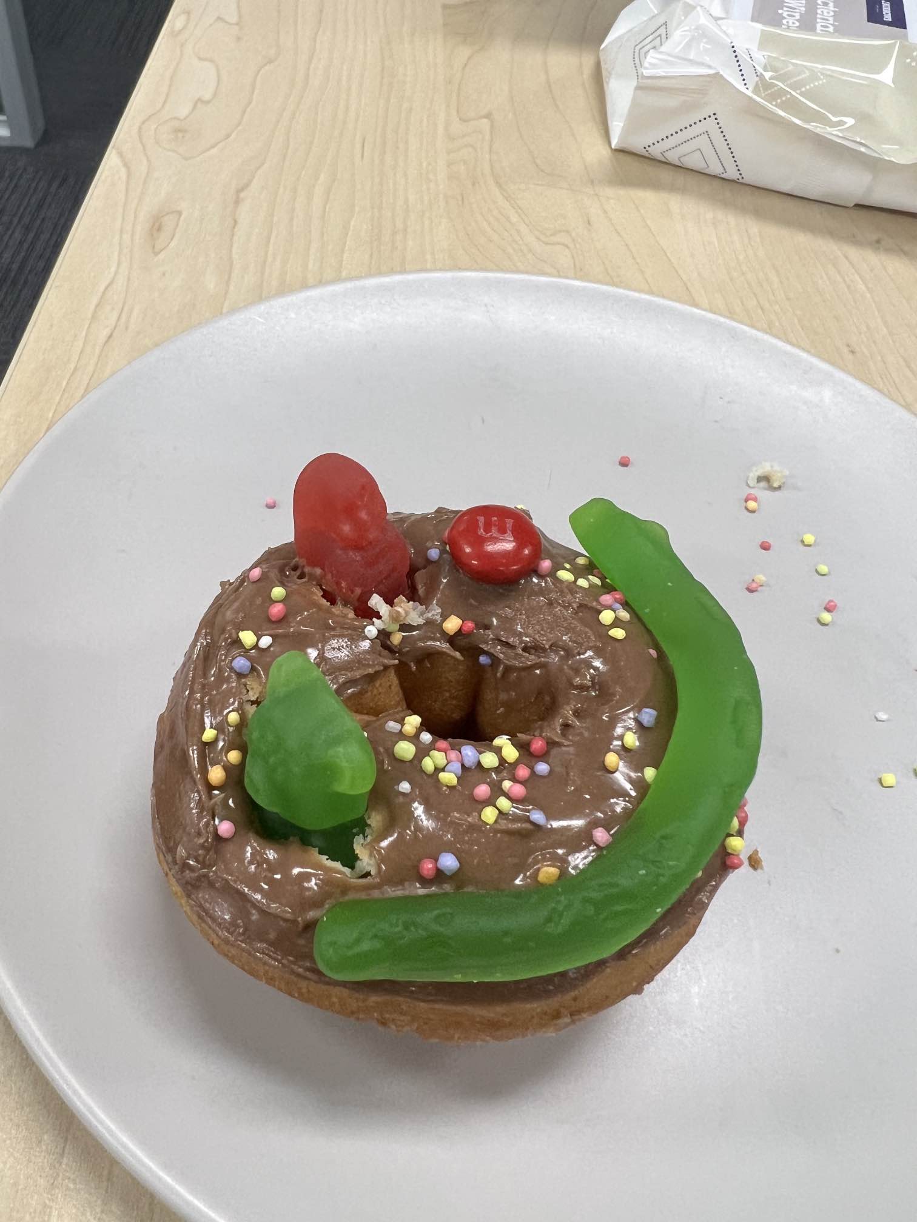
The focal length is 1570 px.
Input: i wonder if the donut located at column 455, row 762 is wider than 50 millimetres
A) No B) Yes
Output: B)
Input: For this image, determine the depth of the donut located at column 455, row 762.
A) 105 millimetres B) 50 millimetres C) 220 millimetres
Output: C)
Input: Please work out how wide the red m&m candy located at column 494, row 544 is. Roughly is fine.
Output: 14 millimetres
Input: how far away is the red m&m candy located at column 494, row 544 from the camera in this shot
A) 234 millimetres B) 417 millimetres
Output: A)
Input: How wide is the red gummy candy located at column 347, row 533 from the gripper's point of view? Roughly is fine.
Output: 14 millimetres
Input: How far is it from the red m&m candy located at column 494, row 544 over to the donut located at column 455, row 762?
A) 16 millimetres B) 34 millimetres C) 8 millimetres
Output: B)
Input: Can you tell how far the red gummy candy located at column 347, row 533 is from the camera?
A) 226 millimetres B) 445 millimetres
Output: A)
